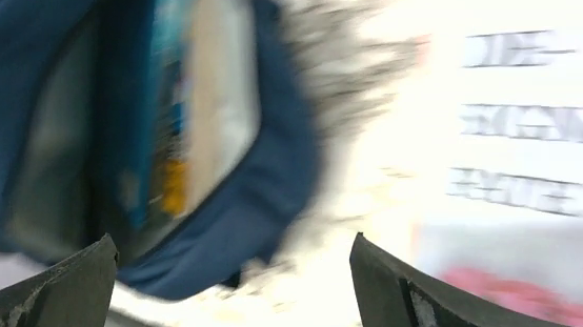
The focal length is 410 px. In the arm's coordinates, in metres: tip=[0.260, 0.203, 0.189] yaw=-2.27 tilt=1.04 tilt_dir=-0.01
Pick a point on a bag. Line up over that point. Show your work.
Bag: at (11, 110)
Spot straight below the gripper: (438, 198)
Error right in the picture: about -0.170 m
Error up in the picture: about 0.059 m
Picture right, in the arm's axes = (cos(yaw), sin(yaw)) = (cos(-2.27), sin(-2.27)) = (-0.644, -0.765)
Picture up, in the arm's axes = (-sin(yaw), cos(yaw)) = (0.765, -0.644)
Move = error right * picture right + error up * picture up = -0.170 * (-0.644, -0.765) + 0.059 * (0.765, -0.644) = (0.155, 0.092) m
Target = tip + move = (0.260, 0.203) + (0.155, 0.092) = (0.415, 0.295) m
Distance to move = sqrt(0.155^2 + 0.092^2) = 0.180 m
Lined up before moving (within 0.02 m)? 0.180 >= 0.02, so no
